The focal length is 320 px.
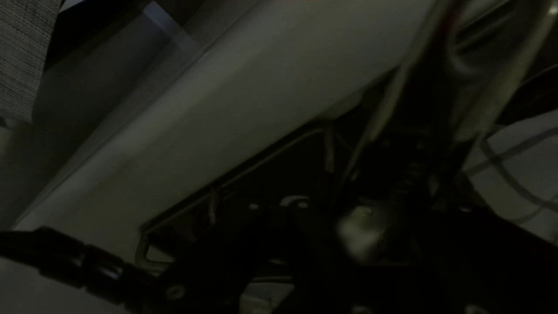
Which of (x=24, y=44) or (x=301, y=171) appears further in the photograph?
(x=24, y=44)

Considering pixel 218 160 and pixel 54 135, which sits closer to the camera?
pixel 218 160

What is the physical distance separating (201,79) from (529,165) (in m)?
0.173

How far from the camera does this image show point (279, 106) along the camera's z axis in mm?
198

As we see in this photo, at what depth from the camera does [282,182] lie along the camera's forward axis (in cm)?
24.3

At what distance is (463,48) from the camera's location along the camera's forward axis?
16.8 cm

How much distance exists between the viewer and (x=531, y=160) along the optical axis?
0.499ft

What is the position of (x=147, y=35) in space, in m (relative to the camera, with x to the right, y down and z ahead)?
(-0.371, -0.339, 0.888)

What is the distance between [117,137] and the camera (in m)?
0.216

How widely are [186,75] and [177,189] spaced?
0.102m

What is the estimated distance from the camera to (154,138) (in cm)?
21.0

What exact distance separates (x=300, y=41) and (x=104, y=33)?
0.783m

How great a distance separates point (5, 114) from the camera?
41.4cm

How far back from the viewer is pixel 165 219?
279 mm

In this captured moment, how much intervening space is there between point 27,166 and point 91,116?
0.166 m

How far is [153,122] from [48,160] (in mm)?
476

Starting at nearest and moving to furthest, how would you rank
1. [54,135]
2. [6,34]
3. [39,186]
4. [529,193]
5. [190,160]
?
1. [529,193]
2. [190,160]
3. [6,34]
4. [39,186]
5. [54,135]

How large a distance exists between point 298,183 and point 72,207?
0.187 meters

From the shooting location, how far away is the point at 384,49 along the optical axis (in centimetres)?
17.4

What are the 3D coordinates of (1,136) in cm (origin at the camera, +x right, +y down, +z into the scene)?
(-44.4, -3.4, 50.8)

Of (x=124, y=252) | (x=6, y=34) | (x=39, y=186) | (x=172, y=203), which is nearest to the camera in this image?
(x=172, y=203)

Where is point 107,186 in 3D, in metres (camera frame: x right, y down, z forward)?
(-0.133, 0.022, 0.245)

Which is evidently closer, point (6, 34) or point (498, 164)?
point (498, 164)
